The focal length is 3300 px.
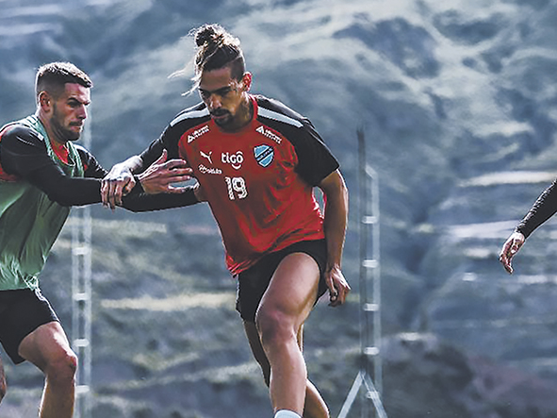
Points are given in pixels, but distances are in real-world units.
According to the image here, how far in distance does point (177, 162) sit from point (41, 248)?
153cm

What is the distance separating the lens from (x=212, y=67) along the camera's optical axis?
612 inches

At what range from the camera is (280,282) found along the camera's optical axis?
15577 millimetres

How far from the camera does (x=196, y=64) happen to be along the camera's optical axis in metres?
15.6

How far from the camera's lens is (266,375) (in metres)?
17.0

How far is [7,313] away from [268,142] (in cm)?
172

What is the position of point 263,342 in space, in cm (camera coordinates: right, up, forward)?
(-7, -61, 1518)

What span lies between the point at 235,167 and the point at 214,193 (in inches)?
9.3

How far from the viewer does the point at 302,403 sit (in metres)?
14.9

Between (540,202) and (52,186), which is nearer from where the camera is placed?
(52,186)

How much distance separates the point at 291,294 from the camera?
15405mm

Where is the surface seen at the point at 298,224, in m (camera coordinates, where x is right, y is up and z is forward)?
(0.10, -0.07, 16.17)

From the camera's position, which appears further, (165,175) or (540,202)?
(540,202)

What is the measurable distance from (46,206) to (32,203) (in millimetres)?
115

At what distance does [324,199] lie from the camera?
16439 millimetres

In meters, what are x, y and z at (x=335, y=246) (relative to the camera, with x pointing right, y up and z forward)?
(0.28, -0.18, 16.14)

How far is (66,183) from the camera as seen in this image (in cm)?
1572

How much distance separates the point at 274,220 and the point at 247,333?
4.01ft

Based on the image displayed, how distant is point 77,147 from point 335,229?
5.64 ft

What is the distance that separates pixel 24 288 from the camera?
16.7m
